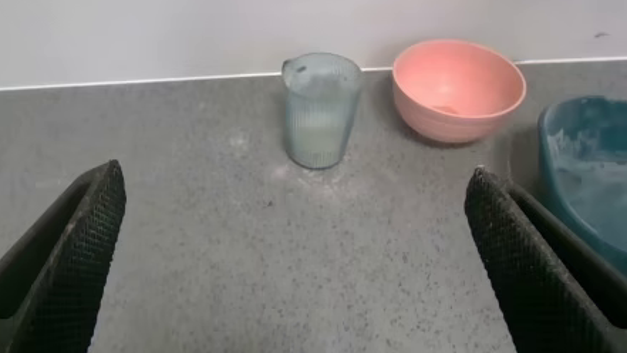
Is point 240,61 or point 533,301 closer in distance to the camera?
point 533,301

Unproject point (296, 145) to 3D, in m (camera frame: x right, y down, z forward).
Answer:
(-0.021, -0.034, 0.523)

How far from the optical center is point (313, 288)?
44.1cm

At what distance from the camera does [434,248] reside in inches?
18.97

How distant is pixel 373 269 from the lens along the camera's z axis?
46.0cm

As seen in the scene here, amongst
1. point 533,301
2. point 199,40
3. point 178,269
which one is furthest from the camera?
point 199,40

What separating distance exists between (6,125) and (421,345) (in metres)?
0.571

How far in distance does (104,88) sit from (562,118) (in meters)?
0.573

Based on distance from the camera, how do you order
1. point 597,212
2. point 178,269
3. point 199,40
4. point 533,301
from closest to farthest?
point 533,301
point 178,269
point 597,212
point 199,40

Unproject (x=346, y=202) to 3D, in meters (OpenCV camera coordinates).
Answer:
(0.034, 0.030, 0.515)

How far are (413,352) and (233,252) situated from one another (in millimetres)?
192

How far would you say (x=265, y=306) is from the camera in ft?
1.390

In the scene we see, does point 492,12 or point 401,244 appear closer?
point 401,244

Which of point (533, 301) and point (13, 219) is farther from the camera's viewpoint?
point (13, 219)

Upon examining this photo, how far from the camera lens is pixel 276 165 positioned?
0.547 metres

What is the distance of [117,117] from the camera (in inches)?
23.26

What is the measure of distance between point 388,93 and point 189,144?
279 millimetres

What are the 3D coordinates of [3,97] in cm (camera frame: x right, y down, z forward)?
(-44.3, -11.4, 60.9)

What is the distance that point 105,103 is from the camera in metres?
0.610

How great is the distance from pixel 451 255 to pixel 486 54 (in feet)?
0.862

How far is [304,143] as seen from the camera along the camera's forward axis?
0.511 metres

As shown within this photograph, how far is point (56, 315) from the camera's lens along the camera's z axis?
0.249 ft

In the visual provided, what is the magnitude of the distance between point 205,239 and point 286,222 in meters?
0.088
